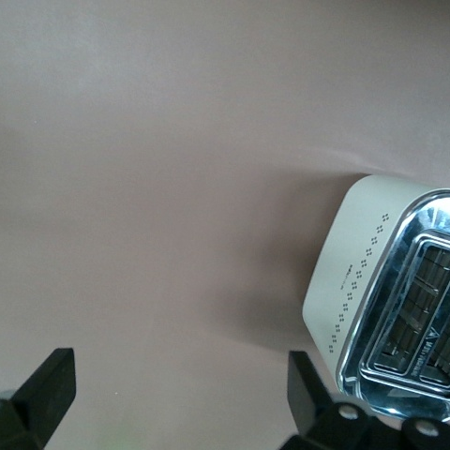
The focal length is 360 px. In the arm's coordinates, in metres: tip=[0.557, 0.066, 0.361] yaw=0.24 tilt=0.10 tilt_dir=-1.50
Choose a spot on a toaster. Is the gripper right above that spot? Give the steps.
Toaster: at (405, 308)
Going straight down, the gripper lands at: (202, 214)
Gap right in the picture ≈ 0.216 m
Gap up in the picture ≈ -0.076 m
Picture right, in the arm's axes = (cos(yaw), sin(yaw)) = (cos(0.24), sin(0.24)) = (0.971, 0.238)
Picture up, in the arm's axes = (-sin(yaw), cos(yaw)) = (-0.238, 0.971)
Move = gap right × picture right + gap up × picture up = 0.216 × (0.971, 0.238) + (-0.076) × (-0.238, 0.971) = (0.228, -0.022) m
Target = tip + move = (0.557, 0.066) + (0.228, -0.022) = (0.785, 0.044) m
Length of the move = √(0.228² + (-0.022)²) = 0.229 m
Lined up (within 0.02 m)? 0.229 ≥ 0.02, so no
